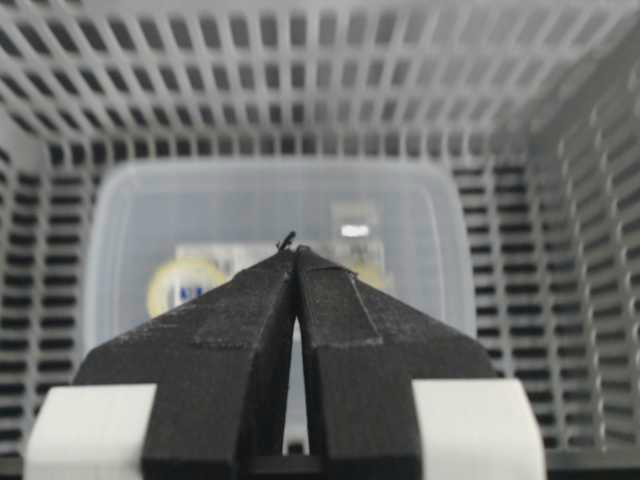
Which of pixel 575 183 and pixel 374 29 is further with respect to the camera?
pixel 575 183

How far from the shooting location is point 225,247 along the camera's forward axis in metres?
0.351

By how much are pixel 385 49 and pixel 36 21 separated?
0.625ft

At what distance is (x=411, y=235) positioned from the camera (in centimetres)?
36.1

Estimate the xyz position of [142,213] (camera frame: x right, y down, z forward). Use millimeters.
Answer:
(-93, -13, 357)

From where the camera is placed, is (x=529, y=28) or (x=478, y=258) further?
(x=478, y=258)

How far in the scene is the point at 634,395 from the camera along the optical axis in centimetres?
35.8

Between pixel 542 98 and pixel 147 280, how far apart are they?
0.274 metres

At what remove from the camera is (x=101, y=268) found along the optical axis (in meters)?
0.344

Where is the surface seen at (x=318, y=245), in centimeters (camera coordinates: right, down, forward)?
(0.6, 0.5, 35.5)

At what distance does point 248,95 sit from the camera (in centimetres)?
40.6

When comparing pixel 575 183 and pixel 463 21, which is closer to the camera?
pixel 463 21

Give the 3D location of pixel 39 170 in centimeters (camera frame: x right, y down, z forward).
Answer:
(-18.9, -4.6, 44.6)

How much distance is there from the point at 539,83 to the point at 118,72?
10.26 inches

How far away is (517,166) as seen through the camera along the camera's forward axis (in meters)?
0.457

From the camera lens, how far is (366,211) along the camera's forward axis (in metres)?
0.364

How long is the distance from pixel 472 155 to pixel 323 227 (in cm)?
15.7

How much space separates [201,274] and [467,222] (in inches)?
7.80

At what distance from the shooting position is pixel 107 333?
1.108 ft

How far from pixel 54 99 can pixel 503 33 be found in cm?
27.5

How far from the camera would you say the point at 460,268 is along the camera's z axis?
1.157 feet
